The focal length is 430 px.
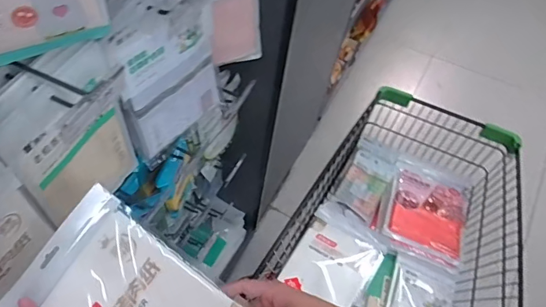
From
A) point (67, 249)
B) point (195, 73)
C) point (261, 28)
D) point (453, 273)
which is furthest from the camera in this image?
point (453, 273)

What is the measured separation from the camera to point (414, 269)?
119.1cm

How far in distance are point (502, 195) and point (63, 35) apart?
1.073m

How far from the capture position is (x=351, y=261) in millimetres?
1170

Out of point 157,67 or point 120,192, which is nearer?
point 157,67

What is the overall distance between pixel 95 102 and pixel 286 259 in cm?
77.5

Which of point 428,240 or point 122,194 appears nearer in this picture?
point 122,194

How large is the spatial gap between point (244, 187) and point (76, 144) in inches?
42.73

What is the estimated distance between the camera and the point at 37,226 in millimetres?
516

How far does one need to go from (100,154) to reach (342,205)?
0.817 metres

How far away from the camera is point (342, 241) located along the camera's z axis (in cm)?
120.4

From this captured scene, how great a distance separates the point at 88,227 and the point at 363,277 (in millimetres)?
840

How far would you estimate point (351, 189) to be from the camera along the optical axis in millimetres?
1289

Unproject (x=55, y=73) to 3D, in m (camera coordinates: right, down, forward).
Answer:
(-0.269, -0.100, 0.497)

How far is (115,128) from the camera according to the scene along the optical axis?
63.3cm

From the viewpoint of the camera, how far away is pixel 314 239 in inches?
46.83

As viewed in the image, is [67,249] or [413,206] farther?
[413,206]

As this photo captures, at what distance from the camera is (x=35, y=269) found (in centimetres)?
44.6

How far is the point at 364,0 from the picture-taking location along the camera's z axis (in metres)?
2.097

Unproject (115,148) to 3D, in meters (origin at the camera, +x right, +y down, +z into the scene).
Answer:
(-0.252, -0.008, 0.654)

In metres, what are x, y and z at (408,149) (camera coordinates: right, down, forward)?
(0.394, -0.013, 1.373)

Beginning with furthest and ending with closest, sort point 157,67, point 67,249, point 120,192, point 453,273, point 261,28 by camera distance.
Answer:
point 453,273 > point 261,28 > point 120,192 > point 157,67 > point 67,249

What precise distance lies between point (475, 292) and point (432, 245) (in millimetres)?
175
